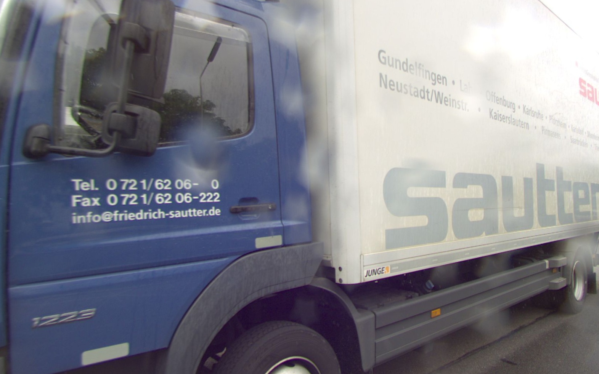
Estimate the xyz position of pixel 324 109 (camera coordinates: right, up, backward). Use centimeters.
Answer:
(16, 46, -235)

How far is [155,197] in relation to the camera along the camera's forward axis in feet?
5.31

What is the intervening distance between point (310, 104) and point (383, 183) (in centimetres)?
68

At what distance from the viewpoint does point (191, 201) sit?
1697 mm

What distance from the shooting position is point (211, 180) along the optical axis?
6.07ft

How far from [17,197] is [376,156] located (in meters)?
1.73

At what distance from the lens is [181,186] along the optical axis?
69.8 inches

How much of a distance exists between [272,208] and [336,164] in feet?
1.60

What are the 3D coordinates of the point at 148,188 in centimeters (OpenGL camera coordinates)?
(-64, -1, -163)

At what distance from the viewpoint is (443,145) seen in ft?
9.26

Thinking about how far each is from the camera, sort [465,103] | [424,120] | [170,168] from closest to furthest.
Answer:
[170,168]
[424,120]
[465,103]

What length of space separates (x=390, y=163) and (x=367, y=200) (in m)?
0.43

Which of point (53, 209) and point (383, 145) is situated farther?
point (383, 145)

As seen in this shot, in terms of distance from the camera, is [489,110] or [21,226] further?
[489,110]

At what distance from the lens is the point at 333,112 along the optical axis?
2296 millimetres

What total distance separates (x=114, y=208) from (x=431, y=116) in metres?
2.16

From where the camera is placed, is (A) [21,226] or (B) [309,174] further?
(B) [309,174]

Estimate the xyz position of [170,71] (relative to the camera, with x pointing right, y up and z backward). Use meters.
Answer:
(-0.53, 0.46, -1.60)

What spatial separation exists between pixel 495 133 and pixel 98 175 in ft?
10.3

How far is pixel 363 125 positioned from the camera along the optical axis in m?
2.22

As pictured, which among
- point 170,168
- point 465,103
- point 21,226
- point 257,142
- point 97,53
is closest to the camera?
point 21,226

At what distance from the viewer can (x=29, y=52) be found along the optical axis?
147cm

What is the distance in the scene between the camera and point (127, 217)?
1.54 meters
